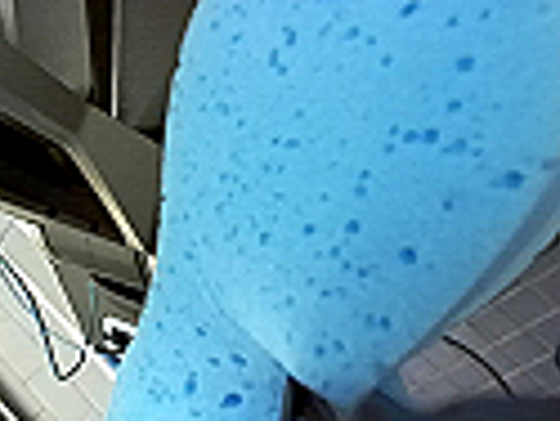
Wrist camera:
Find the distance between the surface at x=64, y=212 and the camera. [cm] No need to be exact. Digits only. 24
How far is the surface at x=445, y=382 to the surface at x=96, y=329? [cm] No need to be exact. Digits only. 63
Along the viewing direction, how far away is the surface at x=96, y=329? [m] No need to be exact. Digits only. 0.50
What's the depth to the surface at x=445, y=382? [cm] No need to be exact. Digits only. 75
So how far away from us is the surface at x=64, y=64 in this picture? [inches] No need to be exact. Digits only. 16
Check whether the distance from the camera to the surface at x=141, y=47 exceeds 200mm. Yes.
